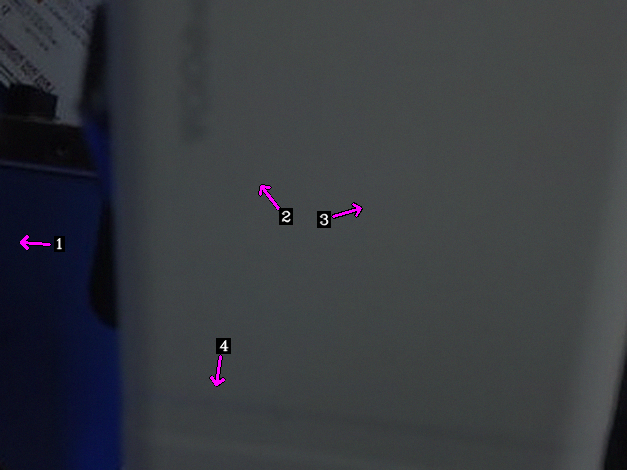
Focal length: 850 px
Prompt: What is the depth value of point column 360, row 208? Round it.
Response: 7 centimetres

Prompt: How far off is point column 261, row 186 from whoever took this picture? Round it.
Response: 7 centimetres

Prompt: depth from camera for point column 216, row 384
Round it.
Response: 8 centimetres

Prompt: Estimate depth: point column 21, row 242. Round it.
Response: 61 centimetres

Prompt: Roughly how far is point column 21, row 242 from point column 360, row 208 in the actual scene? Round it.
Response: 58 centimetres

